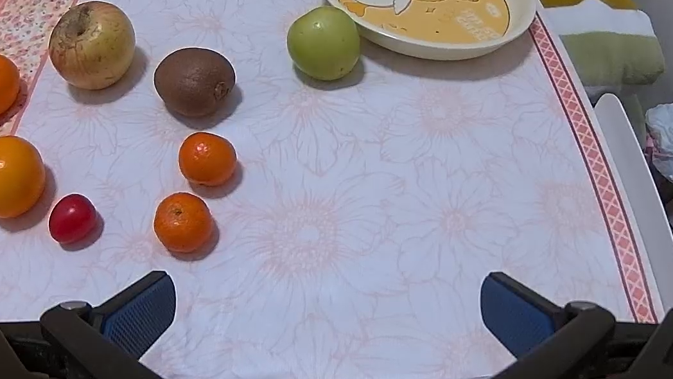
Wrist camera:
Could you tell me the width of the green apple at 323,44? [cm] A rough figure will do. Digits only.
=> 5
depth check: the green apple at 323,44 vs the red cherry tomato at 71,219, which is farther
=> green apple
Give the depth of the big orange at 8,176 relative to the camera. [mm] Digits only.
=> 269
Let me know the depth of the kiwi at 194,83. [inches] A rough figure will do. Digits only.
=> 13
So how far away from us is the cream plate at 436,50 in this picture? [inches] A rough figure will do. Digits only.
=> 14
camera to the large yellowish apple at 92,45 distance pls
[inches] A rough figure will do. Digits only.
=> 13
